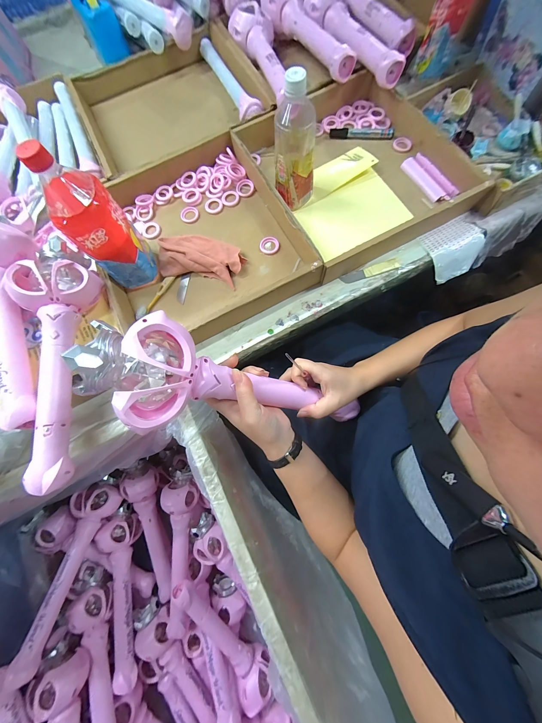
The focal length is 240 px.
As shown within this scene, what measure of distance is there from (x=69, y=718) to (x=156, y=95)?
1346 millimetres

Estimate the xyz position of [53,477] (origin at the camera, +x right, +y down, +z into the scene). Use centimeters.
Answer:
(-28.3, 15.1, 31.6)

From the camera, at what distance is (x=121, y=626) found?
56.7cm

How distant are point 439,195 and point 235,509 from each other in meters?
0.680

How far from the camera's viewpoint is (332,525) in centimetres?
31.1

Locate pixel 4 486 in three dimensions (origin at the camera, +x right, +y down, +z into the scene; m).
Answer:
(-0.417, 0.195, 0.379)

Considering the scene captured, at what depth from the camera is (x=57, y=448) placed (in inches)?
12.94

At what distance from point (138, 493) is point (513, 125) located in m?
1.135

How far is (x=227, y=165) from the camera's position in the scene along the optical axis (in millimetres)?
508

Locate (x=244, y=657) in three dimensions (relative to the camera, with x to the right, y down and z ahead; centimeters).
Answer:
(-6.1, 68.7, 56.5)

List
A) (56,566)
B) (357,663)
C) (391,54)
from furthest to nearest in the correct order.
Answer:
(56,566), (391,54), (357,663)

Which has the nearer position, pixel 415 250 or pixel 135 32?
pixel 415 250

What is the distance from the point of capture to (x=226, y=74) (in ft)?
1.839

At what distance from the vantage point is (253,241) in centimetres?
48.4

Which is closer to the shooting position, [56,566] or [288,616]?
[288,616]

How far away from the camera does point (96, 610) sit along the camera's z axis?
561 mm

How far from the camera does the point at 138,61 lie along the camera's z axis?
0.560m

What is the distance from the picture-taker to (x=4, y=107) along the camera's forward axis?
0.519m

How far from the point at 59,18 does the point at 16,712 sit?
163.9 centimetres

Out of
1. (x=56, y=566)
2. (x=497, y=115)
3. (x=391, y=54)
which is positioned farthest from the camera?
(x=56, y=566)

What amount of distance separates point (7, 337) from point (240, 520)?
1.426ft

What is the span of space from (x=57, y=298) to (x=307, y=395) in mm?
399

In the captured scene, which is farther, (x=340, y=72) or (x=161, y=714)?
(x=161, y=714)
